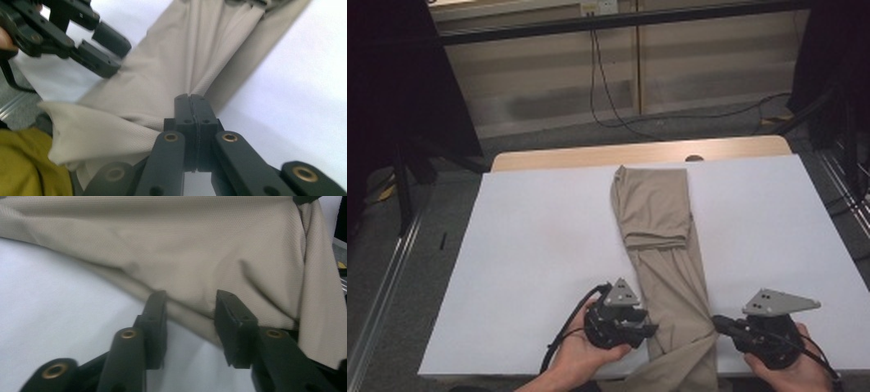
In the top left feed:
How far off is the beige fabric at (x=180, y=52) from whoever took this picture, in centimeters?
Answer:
It's about 17.3 cm away.
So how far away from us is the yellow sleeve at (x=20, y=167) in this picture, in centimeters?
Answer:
The camera is 23.3 cm from the yellow sleeve at (x=20, y=167).
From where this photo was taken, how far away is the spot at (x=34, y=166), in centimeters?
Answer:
Maybe 23.5 cm.
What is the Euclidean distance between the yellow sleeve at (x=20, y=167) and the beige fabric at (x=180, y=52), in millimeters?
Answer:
About 257 mm.
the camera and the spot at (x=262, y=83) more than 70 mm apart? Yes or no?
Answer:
yes
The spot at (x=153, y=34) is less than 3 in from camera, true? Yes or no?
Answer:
no
